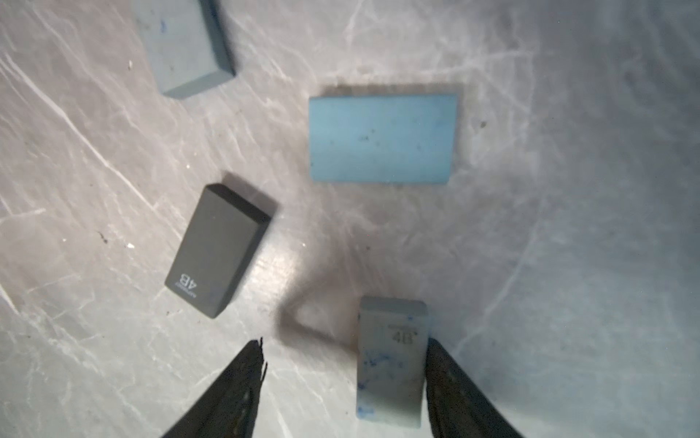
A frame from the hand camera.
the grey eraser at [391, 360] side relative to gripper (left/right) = right
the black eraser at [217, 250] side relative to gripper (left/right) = left
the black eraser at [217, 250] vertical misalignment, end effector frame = 3.5 centimeters up
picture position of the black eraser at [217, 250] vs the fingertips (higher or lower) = higher
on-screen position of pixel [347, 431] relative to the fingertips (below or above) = below
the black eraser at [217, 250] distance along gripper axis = 1.3 centimeters
